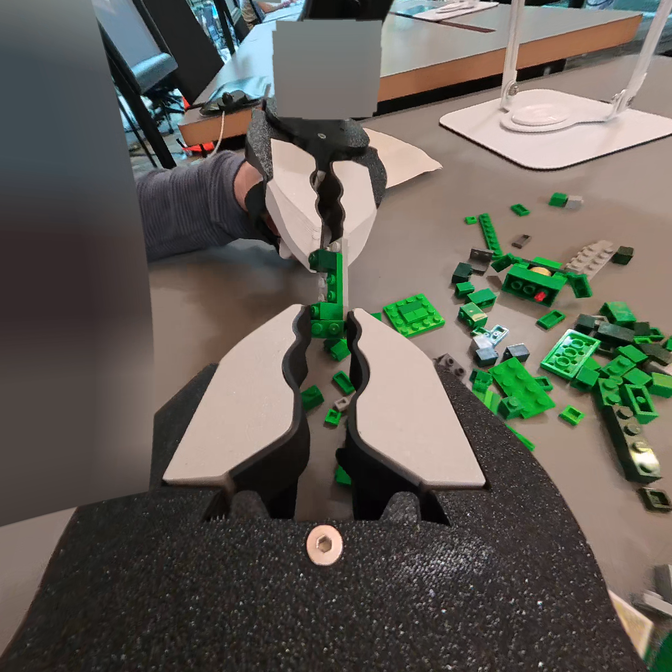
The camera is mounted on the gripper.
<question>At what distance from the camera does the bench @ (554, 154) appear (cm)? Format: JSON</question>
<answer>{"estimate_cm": 32.9}</answer>
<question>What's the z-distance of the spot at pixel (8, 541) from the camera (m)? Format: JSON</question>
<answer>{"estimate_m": 0.162}</answer>
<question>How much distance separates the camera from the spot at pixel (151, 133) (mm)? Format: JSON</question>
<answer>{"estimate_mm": 506}</answer>
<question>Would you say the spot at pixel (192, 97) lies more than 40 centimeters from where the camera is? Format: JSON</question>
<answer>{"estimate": true}</answer>
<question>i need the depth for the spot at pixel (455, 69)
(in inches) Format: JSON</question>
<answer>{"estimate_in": 19.2}</answer>
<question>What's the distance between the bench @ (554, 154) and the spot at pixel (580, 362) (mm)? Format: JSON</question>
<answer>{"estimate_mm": 277}</answer>
